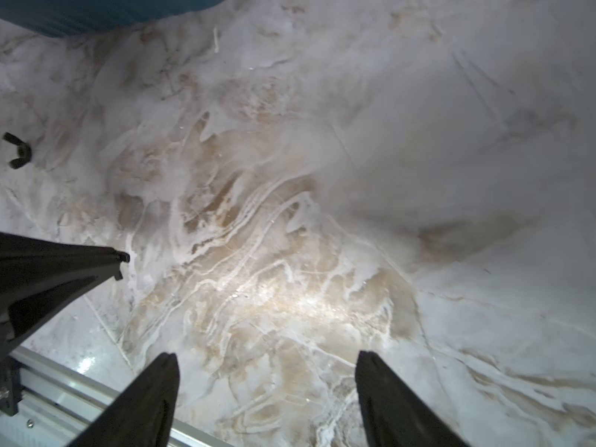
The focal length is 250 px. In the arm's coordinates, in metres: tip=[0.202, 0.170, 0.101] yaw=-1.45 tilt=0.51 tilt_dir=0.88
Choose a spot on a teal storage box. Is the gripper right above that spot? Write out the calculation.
Teal storage box: at (54, 17)
Where the gripper would land: (314, 287)
Error right in the picture ≈ -0.194 m
Error up in the picture ≈ 0.184 m
Picture right, in the arm's axes = (cos(yaw), sin(yaw)) = (cos(-1.45), sin(-1.45)) = (0.121, -0.993)
Picture up, in the arm's axes = (-sin(yaw), cos(yaw)) = (0.993, 0.121)
Move = error right × picture right + error up × picture up = -0.194 × (0.121, -0.993) + 0.184 × (0.993, 0.121) = (0.159, 0.215) m
New position = tip + move = (0.202, 0.170) + (0.159, 0.215) = (0.361, 0.385) m
Distance to move = √(0.159² + 0.215²) = 0.267 m
Lined up (within 0.02 m)? 0.267 ≥ 0.02, so no
